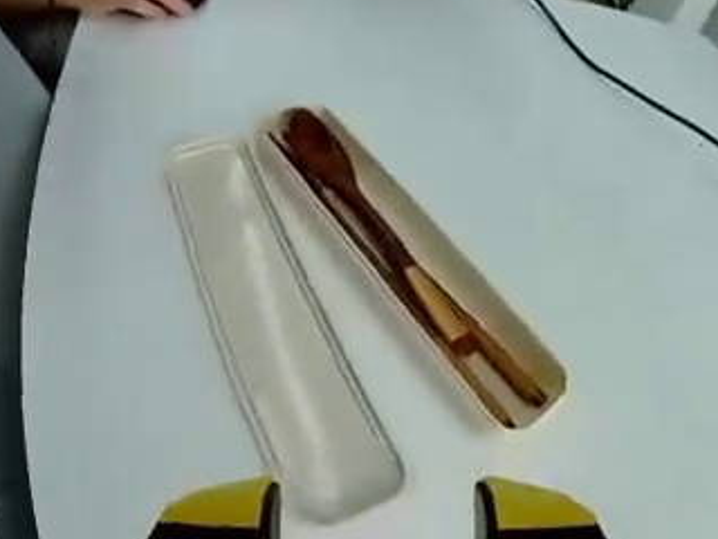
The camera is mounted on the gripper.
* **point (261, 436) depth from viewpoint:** 20.1 centimeters
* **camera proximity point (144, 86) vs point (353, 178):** point (353, 178)
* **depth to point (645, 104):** 45.6 centimeters
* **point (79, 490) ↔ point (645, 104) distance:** 61.2 centimeters
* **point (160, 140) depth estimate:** 30.1 centimeters
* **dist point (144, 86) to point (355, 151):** 19.2 centimeters
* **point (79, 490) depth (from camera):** 17.0 centimeters
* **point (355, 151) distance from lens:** 28.9 centimeters
